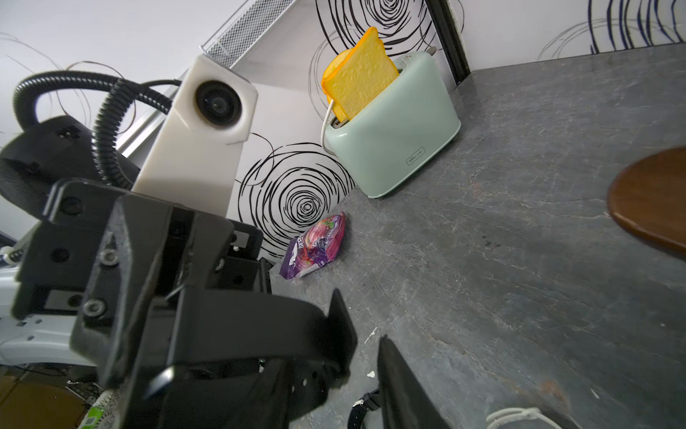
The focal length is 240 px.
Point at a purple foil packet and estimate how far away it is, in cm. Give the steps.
Pixel: (313, 247)
Opposite edges: (279, 272), (344, 227)
Span in pixels = sqrt((344 - 279)^2 + (272 - 227)^2) = 79 px
Real span: about 16.1 cm
Distance from the camera = focal length * real span / span in pixels = 240 * 16.1 / 79 = 48.9 cm
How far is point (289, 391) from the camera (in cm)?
8.4
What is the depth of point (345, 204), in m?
0.580
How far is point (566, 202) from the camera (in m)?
0.278
